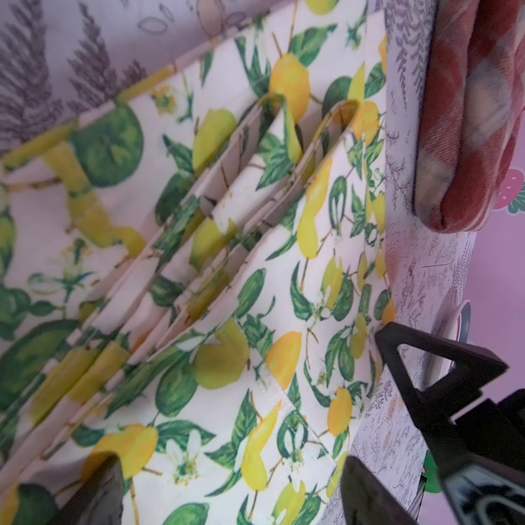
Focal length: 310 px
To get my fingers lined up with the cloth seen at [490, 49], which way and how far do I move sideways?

7.3 in right

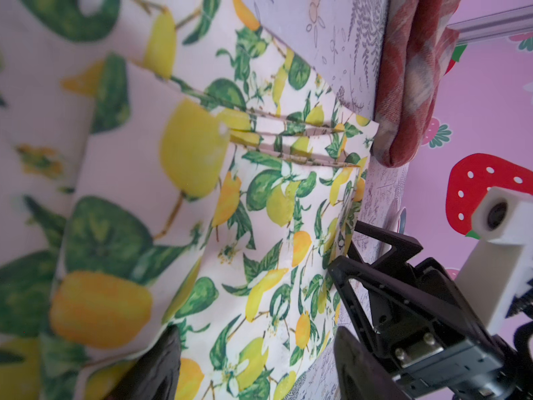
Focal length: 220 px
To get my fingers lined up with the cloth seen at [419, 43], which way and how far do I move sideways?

7.0 in right

